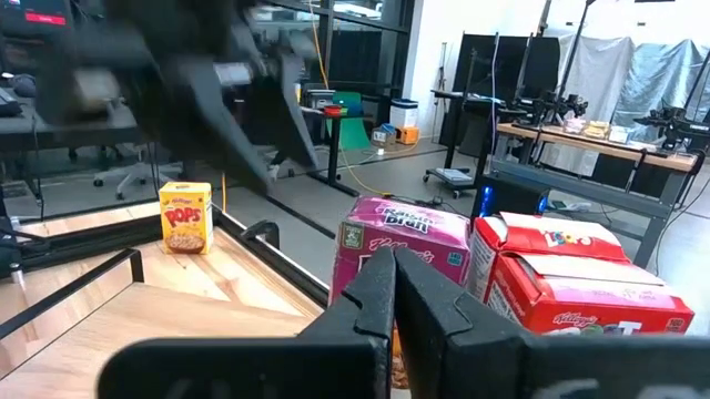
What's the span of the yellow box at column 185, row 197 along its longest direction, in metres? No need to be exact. The longest measurement of the yellow box at column 185, row 197 is around 0.13 metres.
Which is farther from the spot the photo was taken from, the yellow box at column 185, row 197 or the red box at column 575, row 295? Depth comparison of the yellow box at column 185, row 197 and the red box at column 575, row 295: the farther is the yellow box.
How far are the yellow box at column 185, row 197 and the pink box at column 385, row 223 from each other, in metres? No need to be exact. The distance of the yellow box at column 185, row 197 from the pink box at column 385, row 223 is about 0.51 metres.
